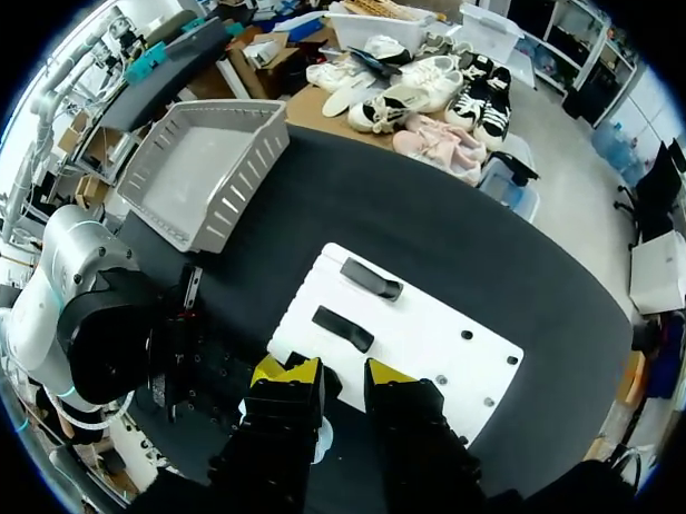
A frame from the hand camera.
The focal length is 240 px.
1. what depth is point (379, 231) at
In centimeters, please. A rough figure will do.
29 centimeters
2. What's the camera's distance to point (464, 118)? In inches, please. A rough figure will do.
22 inches
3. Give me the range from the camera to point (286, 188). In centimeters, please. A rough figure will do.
33 centimeters
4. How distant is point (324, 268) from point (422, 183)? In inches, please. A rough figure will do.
7 inches
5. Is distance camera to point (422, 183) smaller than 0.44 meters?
yes
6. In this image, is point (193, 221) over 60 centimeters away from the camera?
no
